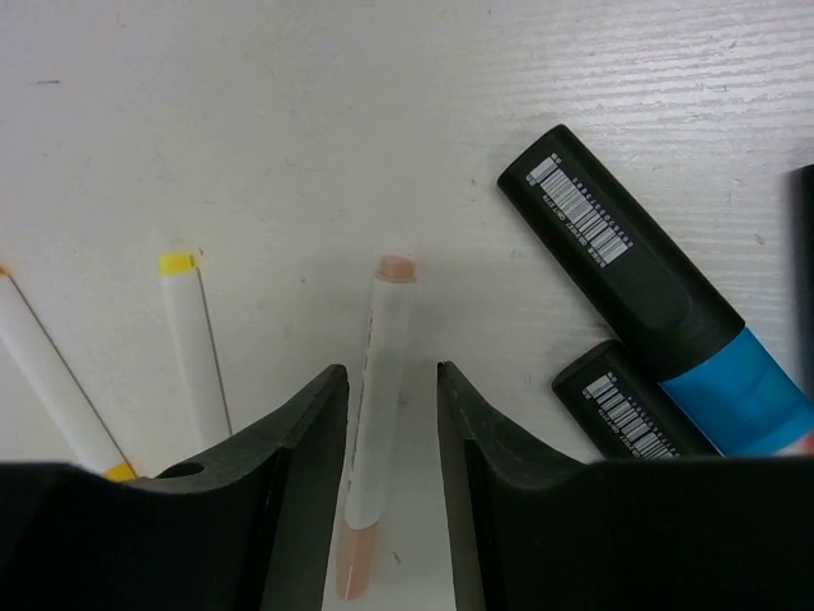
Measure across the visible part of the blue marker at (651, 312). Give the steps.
Real span ≈ 2.6 cm
Edge pixels: (621, 339), (698, 270)
Apparent span = √((698 - 621)² + (339 - 270)²) = 103 px
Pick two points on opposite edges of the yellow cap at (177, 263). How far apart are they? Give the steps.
Real span ≈ 1.1 cm
Edge pixels: (160, 263), (193, 263)
Apparent span = 193 - 160 = 33 px
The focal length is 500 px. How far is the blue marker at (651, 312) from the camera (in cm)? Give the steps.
Distance from the camera = focal length · real span / apparent span = 500 · 2.6 / 103 = 12.6 cm
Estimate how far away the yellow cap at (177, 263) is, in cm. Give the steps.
Distance from the camera = focal length · real span / apparent span = 500 · 1.1 / 33 = 16.7 cm
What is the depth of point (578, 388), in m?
0.144
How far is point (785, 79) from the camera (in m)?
0.128
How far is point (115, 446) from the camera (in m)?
0.196
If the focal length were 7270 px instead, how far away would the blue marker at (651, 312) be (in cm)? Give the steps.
Distance from the camera = focal length · real span / apparent span = 7270 · 2.6 / 103 = 183.5 cm
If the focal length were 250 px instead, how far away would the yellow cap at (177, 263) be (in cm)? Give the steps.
Distance from the camera = focal length · real span / apparent span = 250 · 1.1 / 33 = 8.3 cm
